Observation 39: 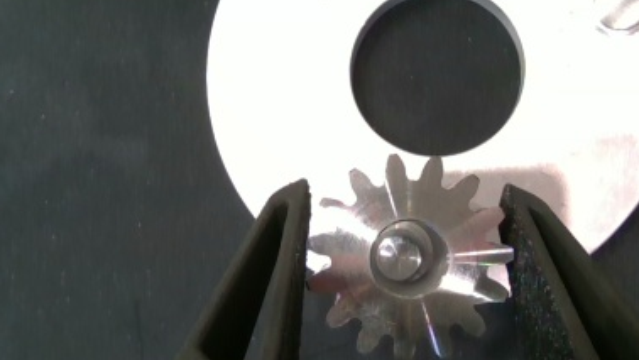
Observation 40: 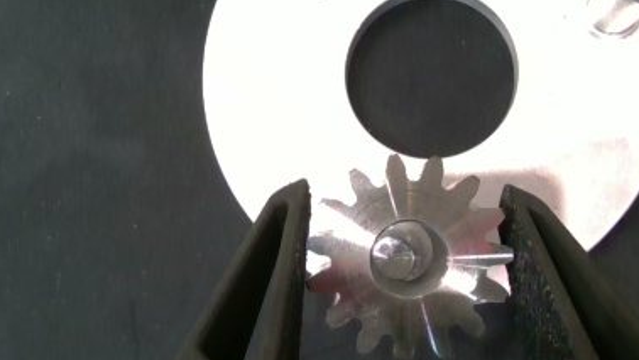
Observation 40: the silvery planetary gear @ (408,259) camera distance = 11.0 cm.
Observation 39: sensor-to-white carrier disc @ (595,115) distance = 15.2 cm.
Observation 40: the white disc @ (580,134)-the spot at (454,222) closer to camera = The spot at (454,222).
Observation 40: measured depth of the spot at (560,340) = 8.3 cm.
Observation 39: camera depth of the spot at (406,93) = 16.7 cm.
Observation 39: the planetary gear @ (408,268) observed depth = 11.1 cm.
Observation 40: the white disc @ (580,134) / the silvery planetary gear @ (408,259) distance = 7.7 cm.
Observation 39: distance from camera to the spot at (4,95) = 18.7 cm.
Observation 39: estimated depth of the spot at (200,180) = 17.6 cm.
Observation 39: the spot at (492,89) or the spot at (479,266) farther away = The spot at (492,89).
